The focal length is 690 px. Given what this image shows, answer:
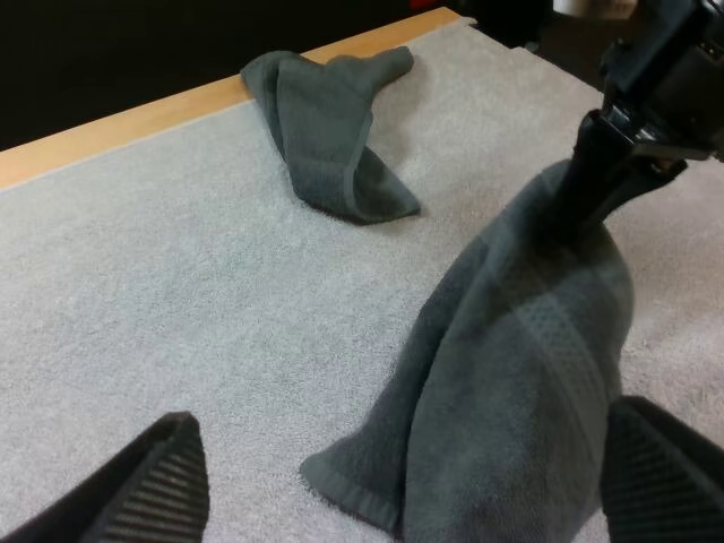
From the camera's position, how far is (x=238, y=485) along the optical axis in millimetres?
419

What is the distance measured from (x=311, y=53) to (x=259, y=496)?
1.707ft

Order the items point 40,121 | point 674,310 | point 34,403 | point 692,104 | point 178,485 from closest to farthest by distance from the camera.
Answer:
point 178,485 < point 692,104 < point 34,403 < point 674,310 < point 40,121

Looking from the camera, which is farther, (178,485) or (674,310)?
(674,310)

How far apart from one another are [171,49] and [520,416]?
57.0 cm

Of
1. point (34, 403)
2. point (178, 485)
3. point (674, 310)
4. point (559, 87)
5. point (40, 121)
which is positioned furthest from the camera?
point (559, 87)

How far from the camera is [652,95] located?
319 mm

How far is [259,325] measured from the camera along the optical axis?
50.5 centimetres

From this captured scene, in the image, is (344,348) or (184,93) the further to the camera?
(184,93)

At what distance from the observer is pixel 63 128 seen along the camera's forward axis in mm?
677

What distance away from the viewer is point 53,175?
23.81 inches

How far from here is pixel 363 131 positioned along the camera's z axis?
0.632m

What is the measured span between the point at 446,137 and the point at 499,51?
190mm

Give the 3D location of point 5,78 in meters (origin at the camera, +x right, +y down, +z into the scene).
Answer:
(-0.358, -0.199, 0.670)

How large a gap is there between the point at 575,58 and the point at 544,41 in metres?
0.050

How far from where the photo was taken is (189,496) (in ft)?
0.311

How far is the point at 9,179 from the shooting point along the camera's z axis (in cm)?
60.0

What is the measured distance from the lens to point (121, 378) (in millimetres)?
467

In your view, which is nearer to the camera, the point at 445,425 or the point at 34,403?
the point at 445,425

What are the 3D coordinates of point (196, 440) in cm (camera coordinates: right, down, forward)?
(-2.5, 2.2, 9.7)

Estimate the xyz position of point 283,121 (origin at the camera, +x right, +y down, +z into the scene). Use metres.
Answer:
(-0.085, -0.150, 0.638)

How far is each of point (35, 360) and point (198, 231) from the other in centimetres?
16.0

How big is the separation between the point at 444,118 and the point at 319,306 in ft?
0.927
